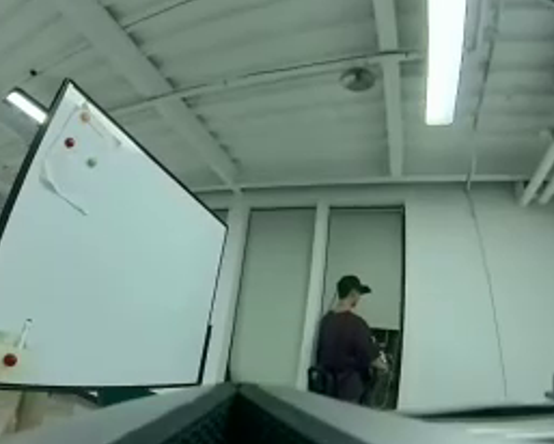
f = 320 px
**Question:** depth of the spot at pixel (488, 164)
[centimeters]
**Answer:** 223.0 centimeters.

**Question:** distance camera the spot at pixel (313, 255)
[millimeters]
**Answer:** 2577 millimeters.

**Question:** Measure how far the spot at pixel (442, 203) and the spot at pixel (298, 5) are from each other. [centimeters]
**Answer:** 177.8 centimeters.

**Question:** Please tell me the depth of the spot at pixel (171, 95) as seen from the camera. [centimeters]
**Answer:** 183.2 centimeters.

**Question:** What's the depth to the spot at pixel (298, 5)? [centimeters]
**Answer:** 143.4 centimeters.

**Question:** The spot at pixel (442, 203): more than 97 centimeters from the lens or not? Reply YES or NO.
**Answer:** YES.

